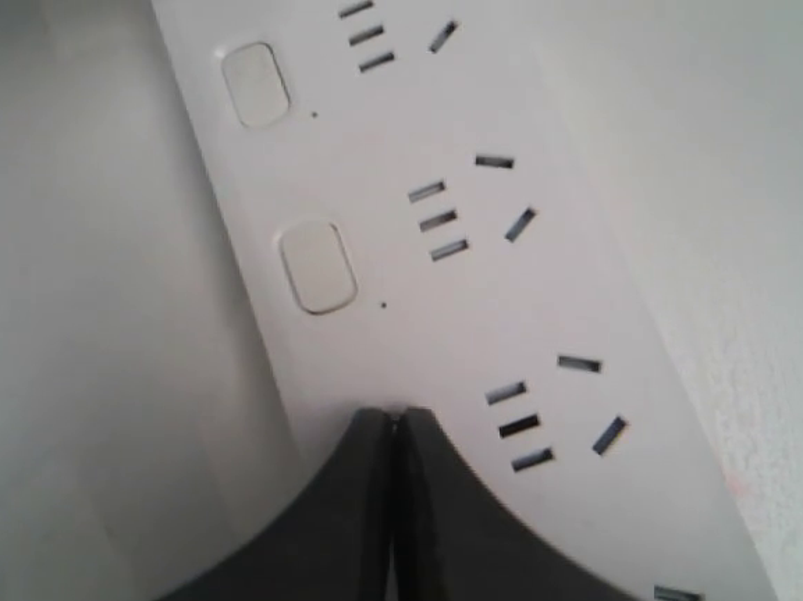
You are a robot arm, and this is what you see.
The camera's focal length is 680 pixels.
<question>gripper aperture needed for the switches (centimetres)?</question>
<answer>1.3 centimetres</answer>
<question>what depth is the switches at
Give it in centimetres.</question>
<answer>13.7 centimetres</answer>
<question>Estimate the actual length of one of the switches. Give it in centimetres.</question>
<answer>1.9 centimetres</answer>
